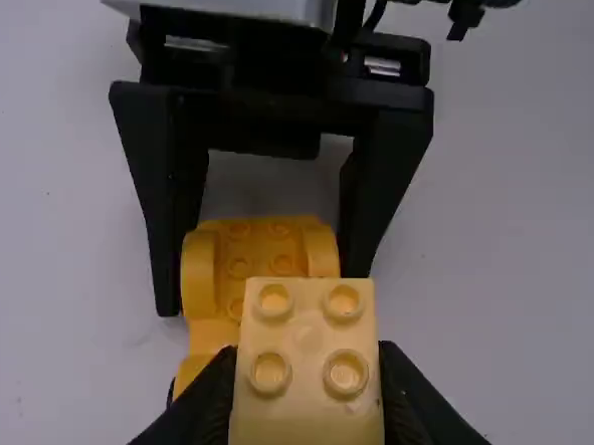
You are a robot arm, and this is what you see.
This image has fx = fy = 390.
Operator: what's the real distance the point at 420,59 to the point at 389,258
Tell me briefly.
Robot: Looks like 0.084 metres.
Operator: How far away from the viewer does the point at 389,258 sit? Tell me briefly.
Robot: It's roughly 0.176 metres from the lens.
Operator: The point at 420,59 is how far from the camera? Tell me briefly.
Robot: 0.129 metres.
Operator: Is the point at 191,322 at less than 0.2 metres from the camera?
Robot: Yes.
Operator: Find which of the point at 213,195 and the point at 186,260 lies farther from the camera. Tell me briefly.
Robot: That would be the point at 213,195.
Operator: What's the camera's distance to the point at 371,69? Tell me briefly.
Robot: Roughly 0.127 metres.
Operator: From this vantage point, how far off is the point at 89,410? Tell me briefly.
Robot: Maybe 0.137 metres.
